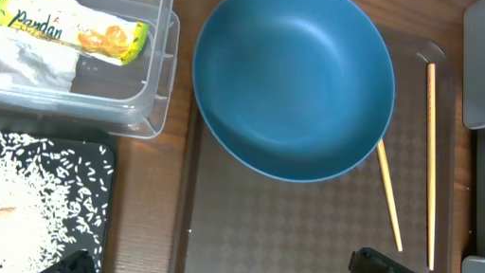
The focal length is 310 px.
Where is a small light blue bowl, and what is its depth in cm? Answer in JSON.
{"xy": [296, 83], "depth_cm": 34.1}
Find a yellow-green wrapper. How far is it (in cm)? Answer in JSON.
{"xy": [36, 9], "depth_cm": 28.6}
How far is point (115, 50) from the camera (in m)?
0.297
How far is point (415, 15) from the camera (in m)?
0.381
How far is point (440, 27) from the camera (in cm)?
38.5
